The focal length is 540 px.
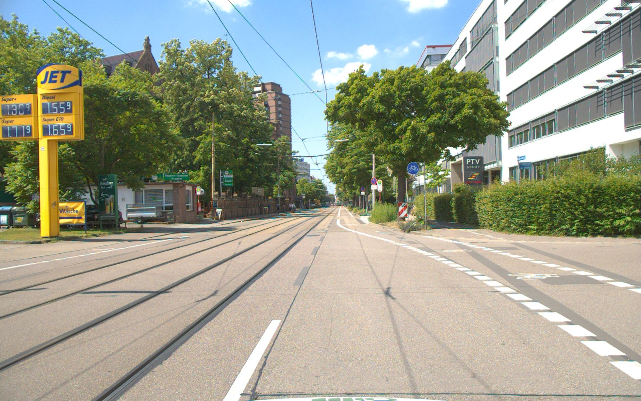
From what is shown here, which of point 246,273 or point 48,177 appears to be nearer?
point 246,273

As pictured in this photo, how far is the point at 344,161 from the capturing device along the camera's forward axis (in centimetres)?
6720

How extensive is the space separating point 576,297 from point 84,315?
727 cm

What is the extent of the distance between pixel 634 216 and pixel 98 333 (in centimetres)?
1742

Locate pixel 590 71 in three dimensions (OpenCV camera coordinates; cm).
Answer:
(1581, -715, 3216)

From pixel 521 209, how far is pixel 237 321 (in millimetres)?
16730

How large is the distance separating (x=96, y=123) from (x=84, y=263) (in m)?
22.5

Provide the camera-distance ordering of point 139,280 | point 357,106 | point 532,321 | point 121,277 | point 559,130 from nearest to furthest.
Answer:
point 532,321, point 139,280, point 121,277, point 357,106, point 559,130

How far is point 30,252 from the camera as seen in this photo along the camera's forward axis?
2135 centimetres

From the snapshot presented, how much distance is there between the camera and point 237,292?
9.65m

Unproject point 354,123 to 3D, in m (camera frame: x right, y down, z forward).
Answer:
(2.04, -5.01, 38.26)

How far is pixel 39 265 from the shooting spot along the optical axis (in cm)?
1608

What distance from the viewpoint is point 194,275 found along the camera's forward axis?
12.2 meters

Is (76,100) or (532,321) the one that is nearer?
(532,321)

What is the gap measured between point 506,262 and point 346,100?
68.6ft

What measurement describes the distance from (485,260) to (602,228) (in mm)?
7601

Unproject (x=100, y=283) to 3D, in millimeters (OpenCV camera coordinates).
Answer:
(-4655, 1704, 11142)

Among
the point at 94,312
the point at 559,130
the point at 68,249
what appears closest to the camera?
the point at 94,312

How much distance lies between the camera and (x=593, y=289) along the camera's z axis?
8.75 m

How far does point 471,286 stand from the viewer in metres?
9.46

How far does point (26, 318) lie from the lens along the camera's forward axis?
7609mm

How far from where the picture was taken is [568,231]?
19376 mm

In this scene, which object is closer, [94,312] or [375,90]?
[94,312]
